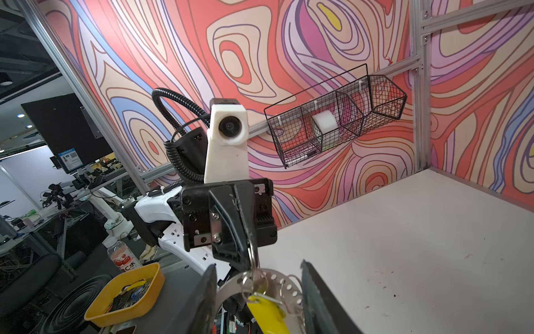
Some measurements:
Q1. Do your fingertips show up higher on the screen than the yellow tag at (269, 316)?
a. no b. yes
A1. b

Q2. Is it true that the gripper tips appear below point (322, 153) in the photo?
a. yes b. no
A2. a

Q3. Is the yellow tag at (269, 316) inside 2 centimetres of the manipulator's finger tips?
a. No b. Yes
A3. a

